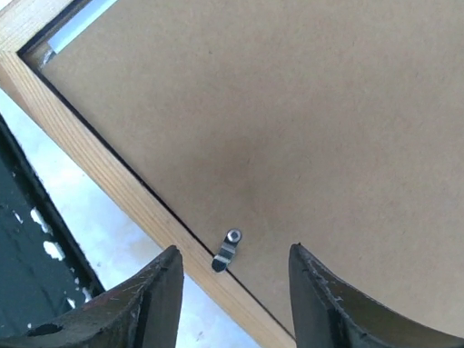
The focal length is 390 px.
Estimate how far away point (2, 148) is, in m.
0.185
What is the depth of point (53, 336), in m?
0.067
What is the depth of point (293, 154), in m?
0.194
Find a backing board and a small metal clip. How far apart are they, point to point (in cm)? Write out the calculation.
Backing board: pixel (380, 121), depth: about 19.9 cm
Small metal clip: pixel (225, 254), depth: about 19.2 cm
Offset across the image: about 10.3 cm
Depth offset = 19.9 - 19.2 = 0.7 cm
Distance = sqrt(offset across the image^2 + depth offset^2) = sqrt(10.3^2 + 0.7^2) = 10.3 cm
